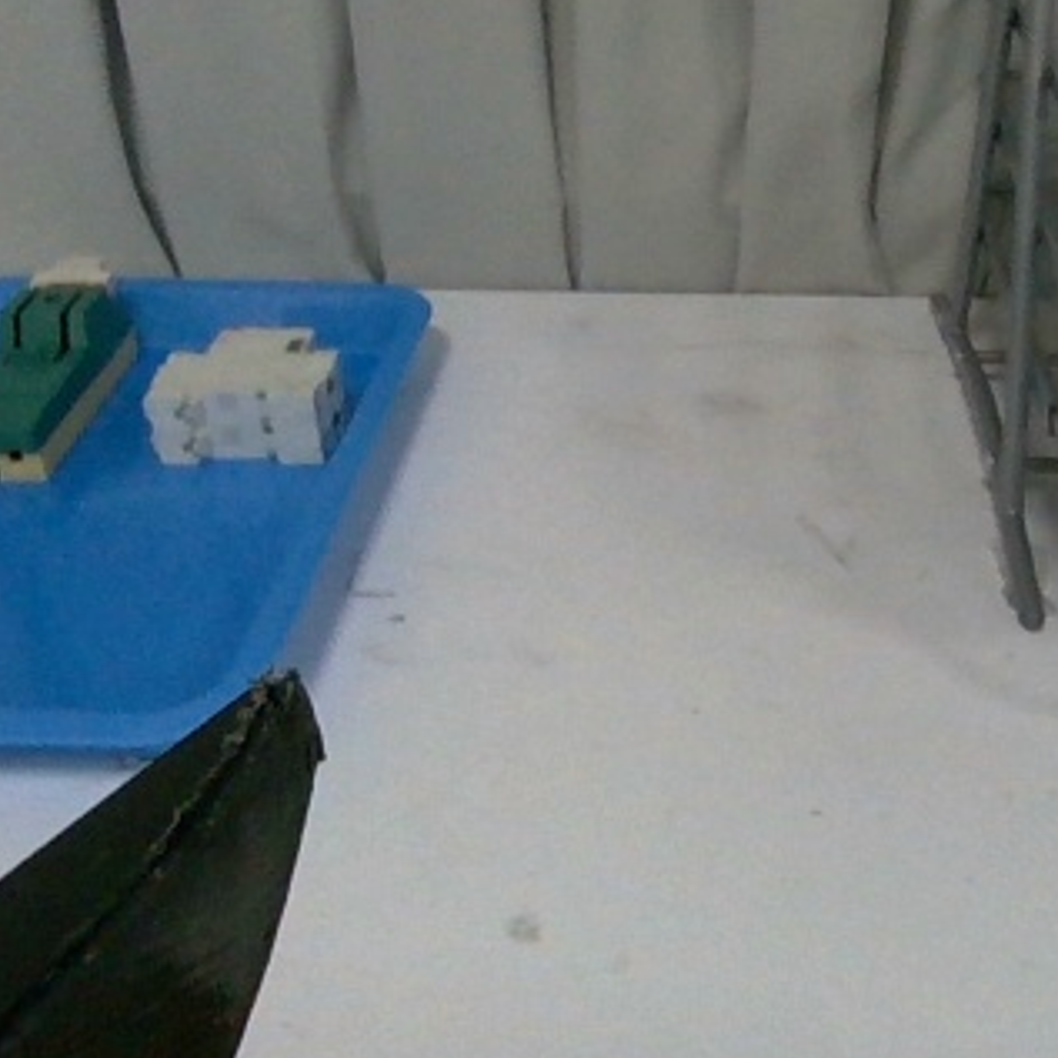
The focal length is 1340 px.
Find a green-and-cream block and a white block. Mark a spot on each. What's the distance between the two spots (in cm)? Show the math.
Green-and-cream block: at (35, 378), depth ≈ 59.8 cm
White block: at (251, 405), depth ≈ 58.0 cm
Gap across the image ≈ 10.6 cm
Depth gap = 59.8 - 58.0 = 1.8 cm
Distance = √(gap across the image² + depth gap²) = √(10.6² + 1.8²) = 10.8 cm
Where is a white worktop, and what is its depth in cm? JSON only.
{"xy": [715, 699], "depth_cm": 47.5}
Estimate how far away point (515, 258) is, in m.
0.733
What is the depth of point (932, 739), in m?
0.460
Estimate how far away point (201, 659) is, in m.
0.487
